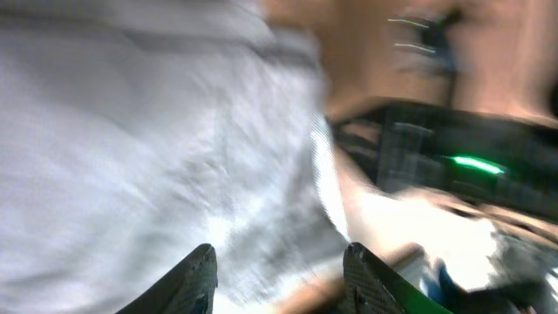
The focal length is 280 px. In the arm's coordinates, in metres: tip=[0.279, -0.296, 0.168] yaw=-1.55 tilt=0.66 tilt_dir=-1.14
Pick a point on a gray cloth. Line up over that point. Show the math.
Gray cloth: at (163, 130)
Where the gripper would land: (157, 161)
Error right in the image: about 0.007 m
Error up in the image: about 0.025 m
Image right, in the arm's axes = (cos(yaw), sin(yaw)) = (cos(-1.55), sin(-1.55)) = (0.021, -1.000)
Image up, in the arm's axes = (-sin(yaw), cos(yaw)) = (1.000, 0.021)
Move = error right * image right + error up * image up = 0.007 * (0.021, -1.000) + 0.025 * (1.000, 0.021) = (0.025, -0.006) m
Goal = tip + move = (0.279, -0.296) + (0.025, -0.006) = (0.304, -0.302) m
Distance to move = sqrt(0.025^2 + (-0.006)^2) = 0.026 m
Already lined up (within 0.02 m)? 0.026 >= 0.02, so no
